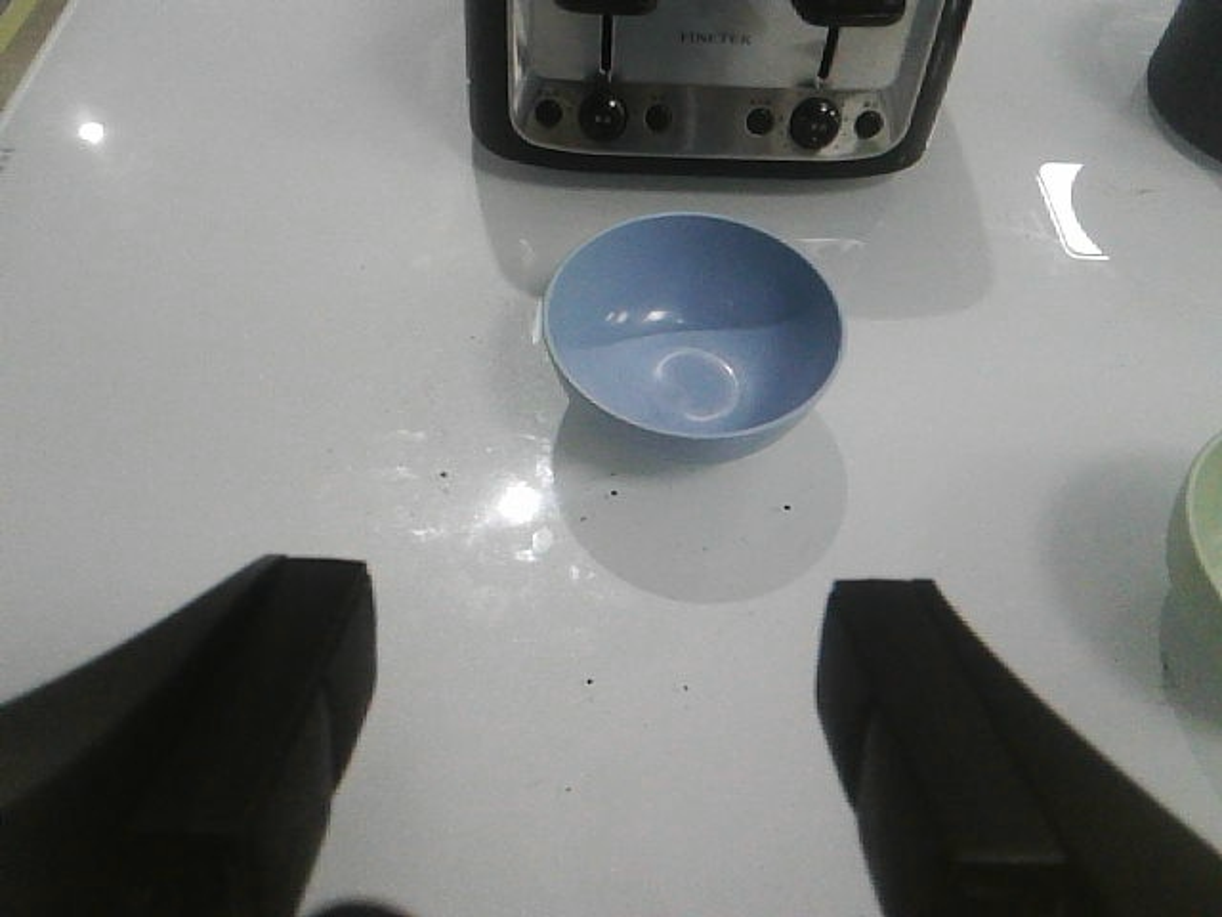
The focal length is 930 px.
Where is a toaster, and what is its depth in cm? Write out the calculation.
Location: (732, 86)
Endpoints: (470, 88), (944, 88)
Size in the image = 944 - 470 = 474 px
Real size ~ 25.5 cm
Distance from the camera = focal length * real size / size in the image = 930 * 25.5 / 474 = 50.0 cm
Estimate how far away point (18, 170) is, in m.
0.548
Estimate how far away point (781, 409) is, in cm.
42.4
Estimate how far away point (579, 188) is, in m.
0.555
